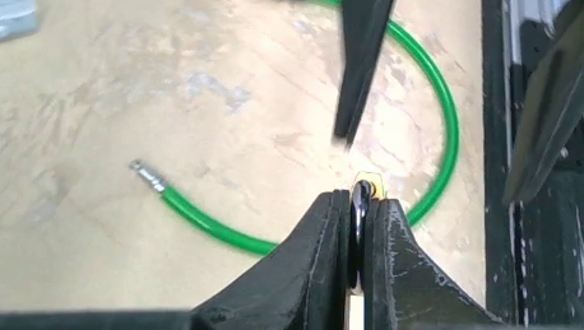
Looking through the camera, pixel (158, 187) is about 45.0 cm away.
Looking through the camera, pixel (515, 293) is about 47.2 cm away.
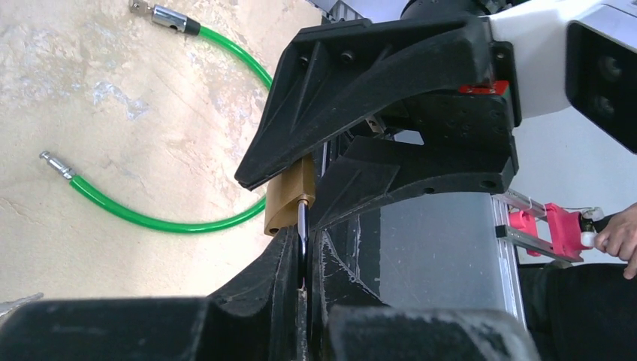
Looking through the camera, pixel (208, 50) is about 46.3 cm away.
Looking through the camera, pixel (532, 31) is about 12.3 cm away.
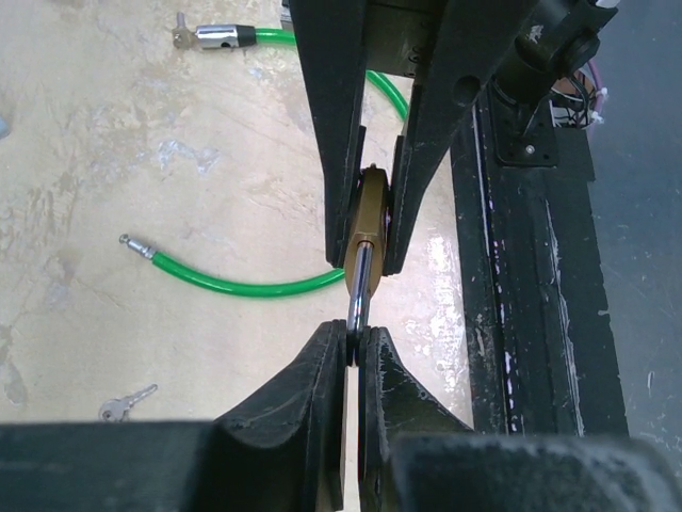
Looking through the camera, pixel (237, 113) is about 47.5 cm away.
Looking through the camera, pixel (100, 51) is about 48.5 cm away.
